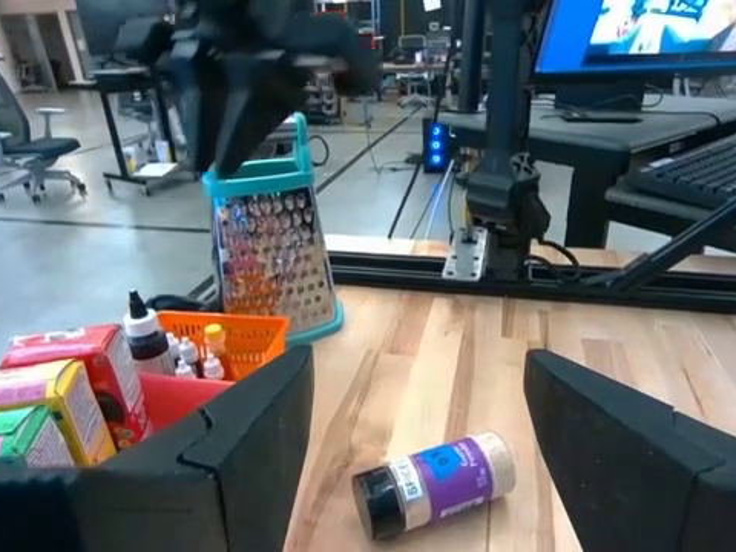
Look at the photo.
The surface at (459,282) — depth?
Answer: Roughly 65.9 cm from the viewpoint.
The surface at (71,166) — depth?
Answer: Roughly 492.8 cm from the viewpoint.
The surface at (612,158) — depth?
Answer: Roughly 82.5 cm from the viewpoint.
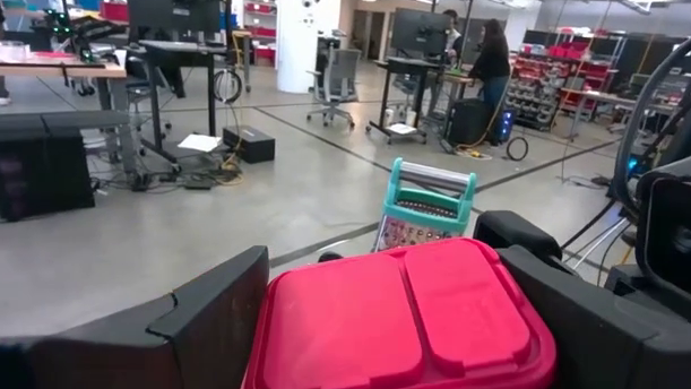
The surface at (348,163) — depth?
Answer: Roughly 384.6 cm from the viewpoint.
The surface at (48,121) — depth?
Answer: Roughly 235.8 cm from the viewpoint.
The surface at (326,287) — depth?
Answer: Roughly 8.8 cm from the viewpoint.
